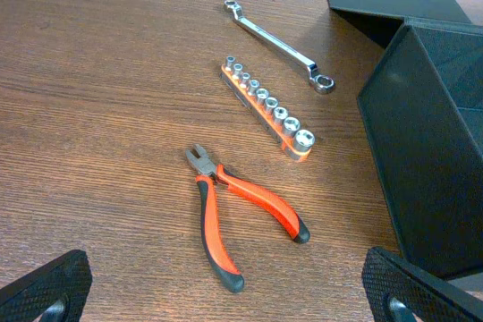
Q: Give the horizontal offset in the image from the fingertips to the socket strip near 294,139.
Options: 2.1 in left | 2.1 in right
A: 2.1 in right
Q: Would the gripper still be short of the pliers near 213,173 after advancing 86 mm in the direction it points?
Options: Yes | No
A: Yes
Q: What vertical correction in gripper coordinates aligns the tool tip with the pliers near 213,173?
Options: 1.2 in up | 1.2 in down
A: 1.2 in down
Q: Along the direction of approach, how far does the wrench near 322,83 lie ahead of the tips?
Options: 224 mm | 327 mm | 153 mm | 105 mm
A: 224 mm
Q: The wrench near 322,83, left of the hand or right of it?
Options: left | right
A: right
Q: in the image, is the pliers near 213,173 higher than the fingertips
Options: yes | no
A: yes
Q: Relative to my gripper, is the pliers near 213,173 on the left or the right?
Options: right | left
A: left
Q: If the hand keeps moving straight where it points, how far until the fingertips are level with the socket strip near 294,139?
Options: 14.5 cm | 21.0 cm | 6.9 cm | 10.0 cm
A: 14.5 cm
